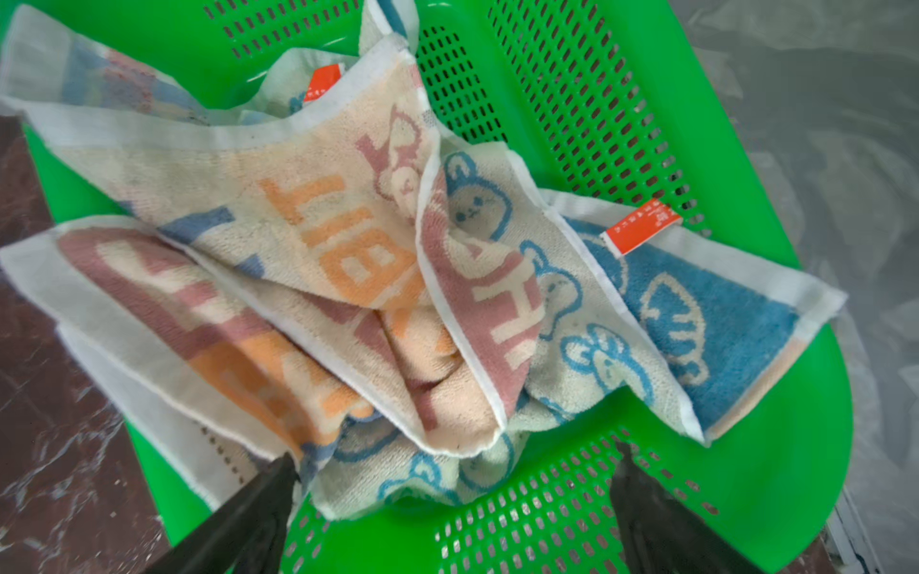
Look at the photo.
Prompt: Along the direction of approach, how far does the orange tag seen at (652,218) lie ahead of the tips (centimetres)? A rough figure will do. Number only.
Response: 10

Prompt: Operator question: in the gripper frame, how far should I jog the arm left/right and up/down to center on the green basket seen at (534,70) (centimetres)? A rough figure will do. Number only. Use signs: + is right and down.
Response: (+6, -11)

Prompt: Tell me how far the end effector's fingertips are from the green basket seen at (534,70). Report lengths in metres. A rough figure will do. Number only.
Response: 0.23

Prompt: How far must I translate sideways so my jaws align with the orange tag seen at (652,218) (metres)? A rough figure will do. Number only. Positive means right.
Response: +0.11

